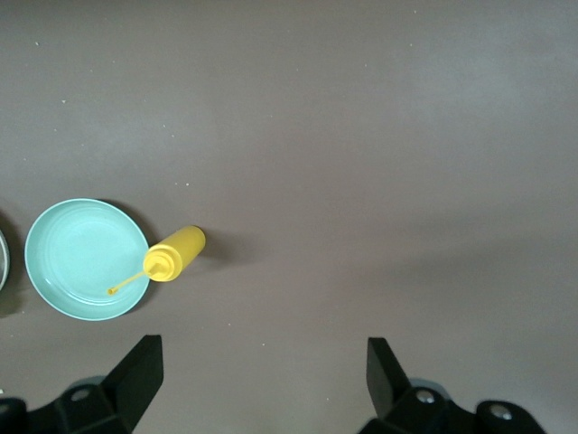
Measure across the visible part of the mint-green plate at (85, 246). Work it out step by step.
True span: about 19.6 cm
Edge pixels: (84, 199), (88, 319)
Span in pixels = sqrt((88 - 84)^2 + (319 - 199)^2) = 120 px
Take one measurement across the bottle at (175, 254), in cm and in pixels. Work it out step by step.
True span: about 4.4 cm
Edge pixels: (161, 240), (186, 265)
Span in pixels = sqrt((186 - 161)^2 + (265 - 240)^2) = 35 px
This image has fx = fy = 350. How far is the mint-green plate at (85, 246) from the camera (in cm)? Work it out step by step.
Depth = focal length * true span / span in pixels = 350 * 19.6 / 120 = 57.2 cm
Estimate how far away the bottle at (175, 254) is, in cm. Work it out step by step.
Depth = focal length * true span / span in pixels = 350 * 4.4 / 35 = 44.0 cm
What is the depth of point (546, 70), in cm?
52.5
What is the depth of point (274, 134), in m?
0.539
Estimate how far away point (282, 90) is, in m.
0.529
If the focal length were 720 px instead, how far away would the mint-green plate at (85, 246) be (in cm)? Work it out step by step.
Depth = focal length * true span / span in pixels = 720 * 19.6 / 120 = 117.6 cm
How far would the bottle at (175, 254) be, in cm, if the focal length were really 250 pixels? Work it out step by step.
Depth = focal length * true span / span in pixels = 250 * 4.4 / 35 = 31.4 cm
